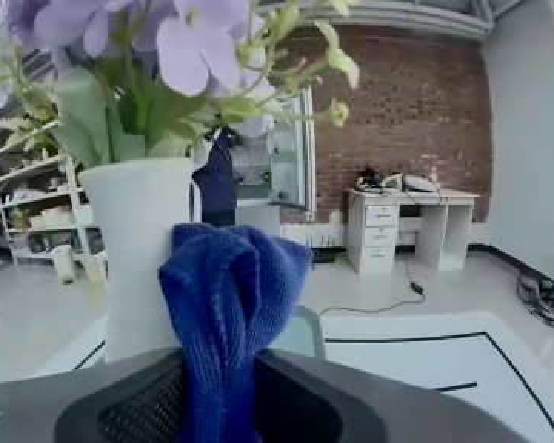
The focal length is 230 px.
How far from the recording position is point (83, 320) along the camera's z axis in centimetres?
137.0

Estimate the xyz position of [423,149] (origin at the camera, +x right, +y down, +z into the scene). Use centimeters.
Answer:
(164.3, -79.7, 245.0)

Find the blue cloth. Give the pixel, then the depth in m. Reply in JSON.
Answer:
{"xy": [223, 362], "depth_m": 0.071}

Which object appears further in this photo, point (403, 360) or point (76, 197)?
point (76, 197)

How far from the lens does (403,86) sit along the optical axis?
232.1 centimetres

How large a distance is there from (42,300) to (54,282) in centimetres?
48.5

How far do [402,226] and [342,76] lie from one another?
1734 mm

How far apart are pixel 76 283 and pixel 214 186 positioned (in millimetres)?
2194

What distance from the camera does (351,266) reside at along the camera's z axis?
7.676 ft

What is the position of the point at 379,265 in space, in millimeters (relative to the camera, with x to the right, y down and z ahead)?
(964, 394, 2140)

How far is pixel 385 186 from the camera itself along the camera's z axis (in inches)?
81.49

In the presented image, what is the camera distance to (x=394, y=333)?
0.886 feet

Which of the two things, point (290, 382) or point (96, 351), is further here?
point (96, 351)

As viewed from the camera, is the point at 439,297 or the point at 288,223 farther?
the point at 288,223

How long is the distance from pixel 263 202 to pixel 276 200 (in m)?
0.236

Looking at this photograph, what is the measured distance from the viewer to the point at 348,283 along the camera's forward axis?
2.002 meters

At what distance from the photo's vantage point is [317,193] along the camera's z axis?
8.489 ft

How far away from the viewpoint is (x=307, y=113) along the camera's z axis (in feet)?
4.882
